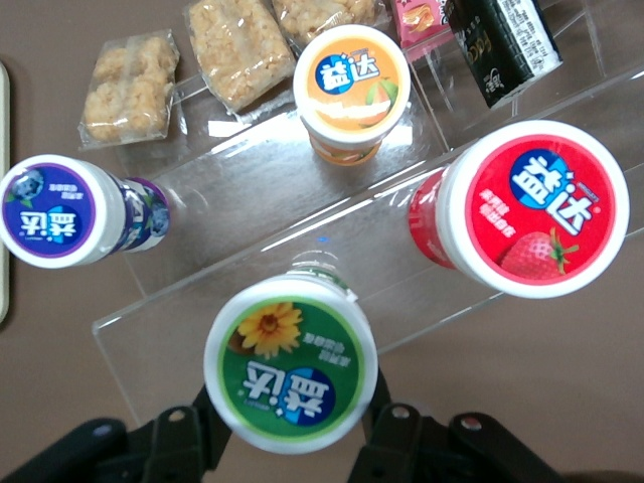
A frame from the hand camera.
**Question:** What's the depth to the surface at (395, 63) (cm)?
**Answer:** Roughly 17.6 cm from the viewpoint.

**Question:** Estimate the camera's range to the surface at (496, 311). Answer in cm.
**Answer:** 34.7 cm or so.

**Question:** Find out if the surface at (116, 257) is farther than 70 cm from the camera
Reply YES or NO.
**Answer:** NO.

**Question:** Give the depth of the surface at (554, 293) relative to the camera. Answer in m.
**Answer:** 0.116 m or so.

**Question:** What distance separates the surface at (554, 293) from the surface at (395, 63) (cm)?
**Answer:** Looks like 12.0 cm.

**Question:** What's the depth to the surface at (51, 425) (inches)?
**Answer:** About 14.2 in from the camera.

